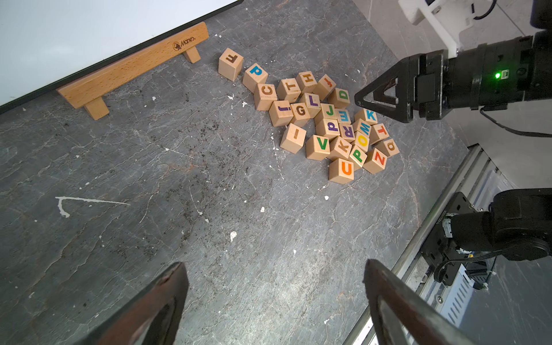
The wooden stand near 83,92, left of the hand or right of it? Tell me briefly. Should be left.
According to the camera on the gripper, do we move up or down to point at the wooden stand near 83,92? Tell me briefly. Go up to aim at the wooden stand near 83,92.
How far does the TCP still need to travel forward to reach the level of the wooden stand near 83,92? A rough figure will do. Tell me briefly. Around 15 cm forward.
